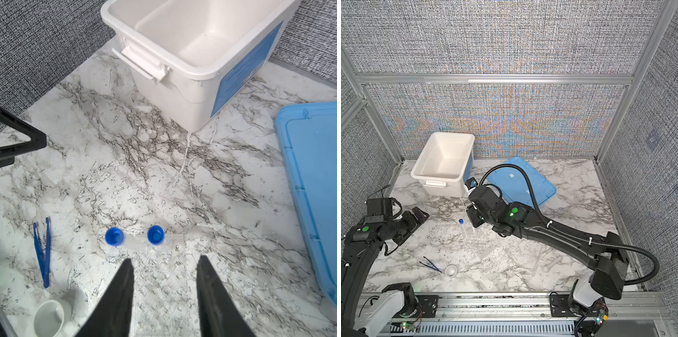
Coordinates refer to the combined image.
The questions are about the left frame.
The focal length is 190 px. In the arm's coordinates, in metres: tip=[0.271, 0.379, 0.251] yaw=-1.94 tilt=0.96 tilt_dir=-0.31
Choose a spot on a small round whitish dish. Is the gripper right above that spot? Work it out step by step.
Small round whitish dish: at (50, 316)
Going straight down, the gripper lands at: (173, 268)
Error right in the image ≈ -0.181 m
Error up in the image ≈ -0.056 m
Image right, in the arm's axes = (cos(yaw), sin(yaw)) = (cos(-1.94), sin(-1.94)) = (-0.361, -0.933)
Image up, in the arm's axes = (-sin(yaw), cos(yaw)) = (0.933, -0.361)
Move = error right × image right + error up × image up = -0.181 × (-0.361, -0.933) + (-0.056) × (0.933, -0.361) = (0.013, 0.189) m
Goal = tip + move = (0.271, 0.379) + (0.013, 0.189) = (0.284, 0.568) m
Distance to move = √(0.013² + 0.189²) = 0.189 m
Lined up (within 0.02 m)? 0.189 ≥ 0.02, so no
